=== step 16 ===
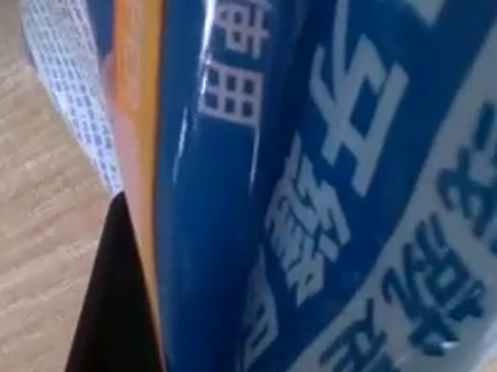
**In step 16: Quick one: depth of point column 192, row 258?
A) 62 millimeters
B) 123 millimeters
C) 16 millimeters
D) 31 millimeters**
A)

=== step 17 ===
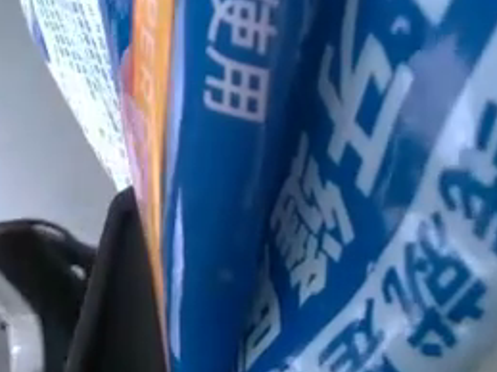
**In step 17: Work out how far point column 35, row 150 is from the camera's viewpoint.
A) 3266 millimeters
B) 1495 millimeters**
B)

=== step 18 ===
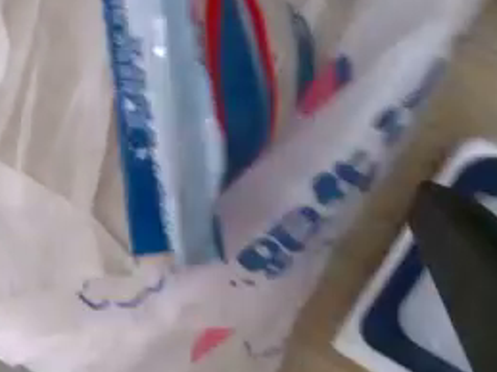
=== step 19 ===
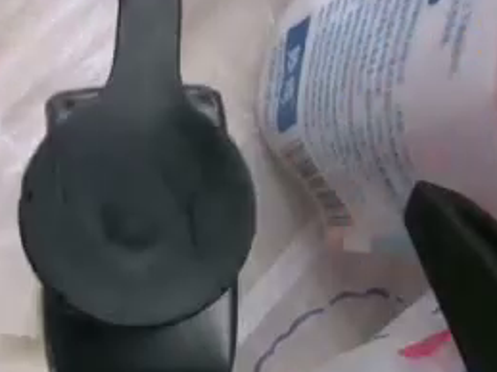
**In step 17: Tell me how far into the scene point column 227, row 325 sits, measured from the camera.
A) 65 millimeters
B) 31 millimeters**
A)

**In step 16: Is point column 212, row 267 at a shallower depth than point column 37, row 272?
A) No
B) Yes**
B)

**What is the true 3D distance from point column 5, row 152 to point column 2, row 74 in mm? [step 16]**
21 millimeters

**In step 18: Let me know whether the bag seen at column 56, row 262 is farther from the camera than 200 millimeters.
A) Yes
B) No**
A)

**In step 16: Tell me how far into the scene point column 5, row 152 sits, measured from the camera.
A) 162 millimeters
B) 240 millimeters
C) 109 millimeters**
A)

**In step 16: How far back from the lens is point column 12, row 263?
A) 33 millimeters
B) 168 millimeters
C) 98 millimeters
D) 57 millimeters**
B)

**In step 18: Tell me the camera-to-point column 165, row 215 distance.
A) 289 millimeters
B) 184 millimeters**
B)

